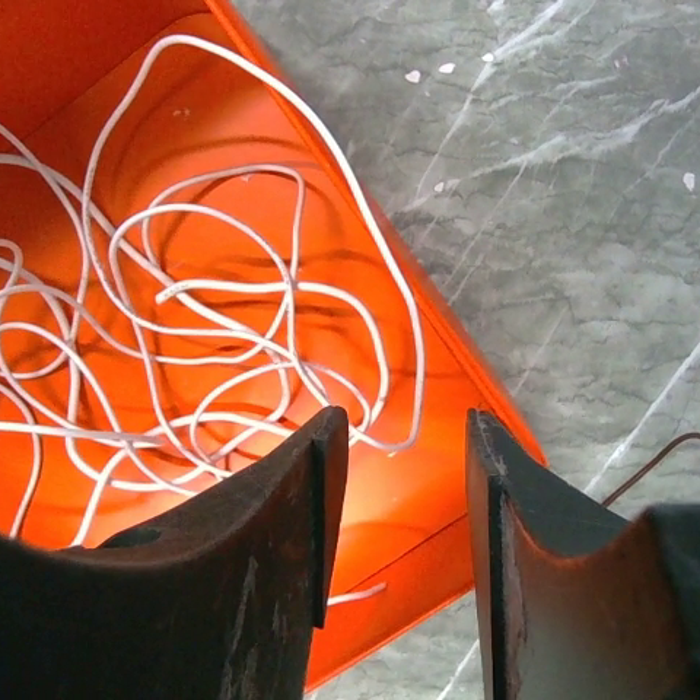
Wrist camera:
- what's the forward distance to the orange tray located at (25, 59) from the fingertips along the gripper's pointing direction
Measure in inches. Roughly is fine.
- 3 inches.
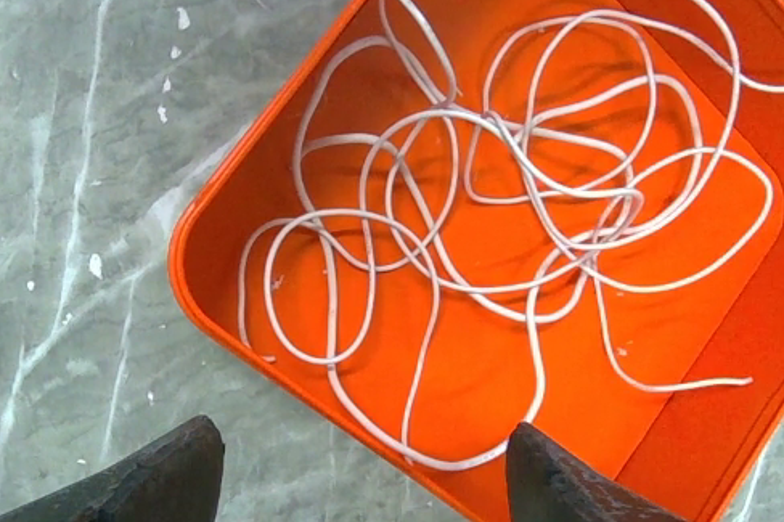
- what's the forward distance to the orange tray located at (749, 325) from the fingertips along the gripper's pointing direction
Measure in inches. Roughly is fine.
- 4 inches.
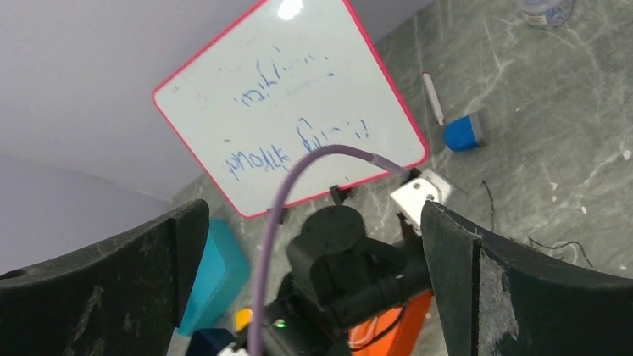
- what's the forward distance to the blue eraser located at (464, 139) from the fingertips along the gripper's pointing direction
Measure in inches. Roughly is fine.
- 11 inches.
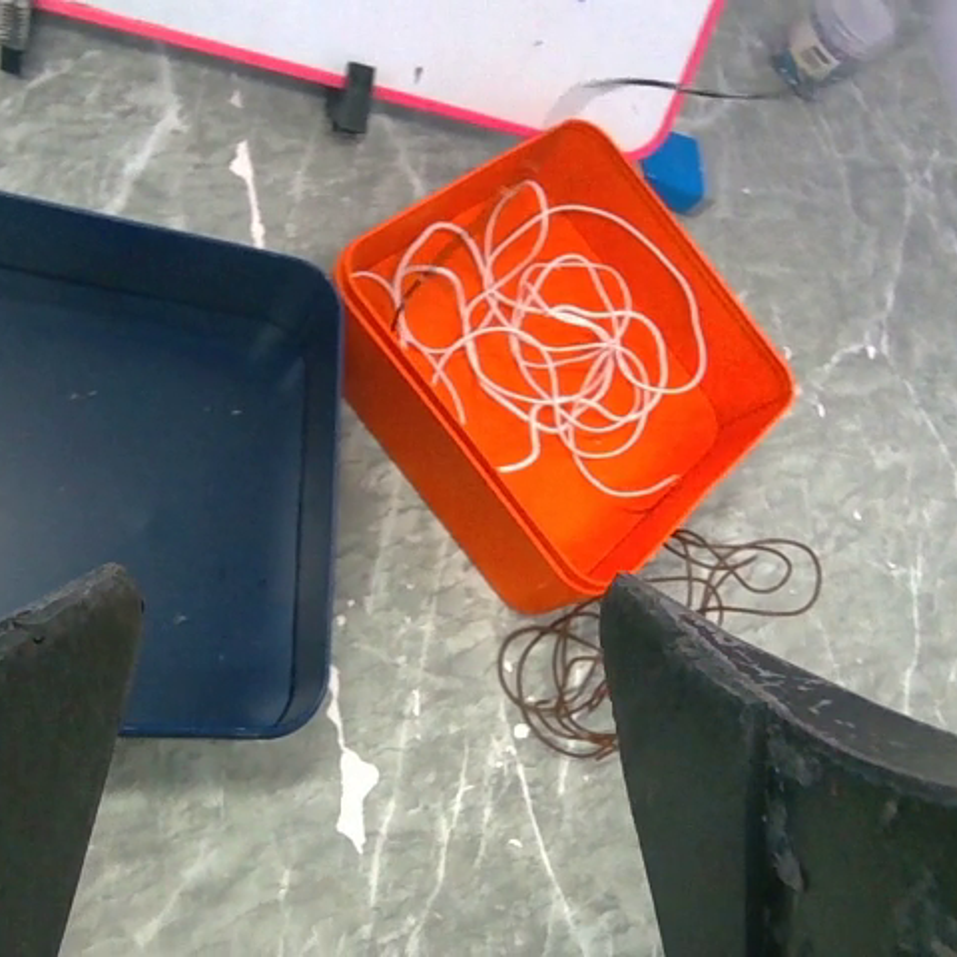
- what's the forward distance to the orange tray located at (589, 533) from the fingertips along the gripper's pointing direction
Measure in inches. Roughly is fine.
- 7 inches.
